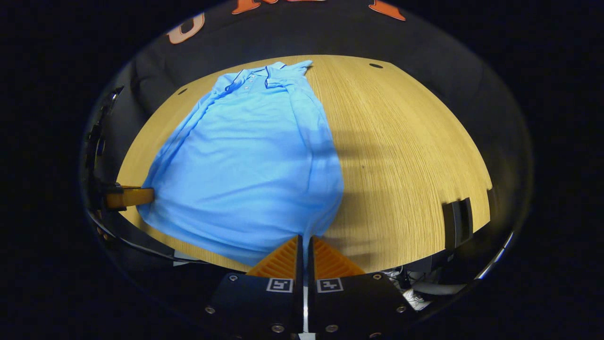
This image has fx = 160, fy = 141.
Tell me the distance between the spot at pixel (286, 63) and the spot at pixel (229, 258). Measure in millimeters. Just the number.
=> 578
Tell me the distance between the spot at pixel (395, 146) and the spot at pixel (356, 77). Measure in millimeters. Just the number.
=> 252
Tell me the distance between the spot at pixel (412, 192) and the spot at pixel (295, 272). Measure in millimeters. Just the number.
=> 153
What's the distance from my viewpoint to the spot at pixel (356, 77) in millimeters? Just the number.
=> 283
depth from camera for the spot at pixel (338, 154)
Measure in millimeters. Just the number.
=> 174
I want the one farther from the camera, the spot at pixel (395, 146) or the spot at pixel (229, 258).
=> spot at pixel (395, 146)
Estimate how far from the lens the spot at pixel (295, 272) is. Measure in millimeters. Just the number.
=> 81
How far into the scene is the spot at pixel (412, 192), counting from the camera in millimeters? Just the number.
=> 141
